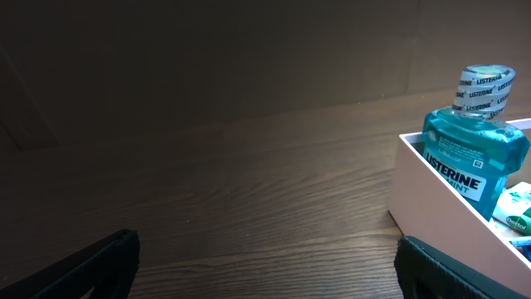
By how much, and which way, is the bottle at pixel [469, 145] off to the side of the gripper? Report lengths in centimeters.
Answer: Something like 16.3 centimetres to the right.
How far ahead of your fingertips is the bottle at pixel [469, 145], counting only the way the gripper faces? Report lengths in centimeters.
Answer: The bottle at pixel [469, 145] is 12.4 centimetres ahead.
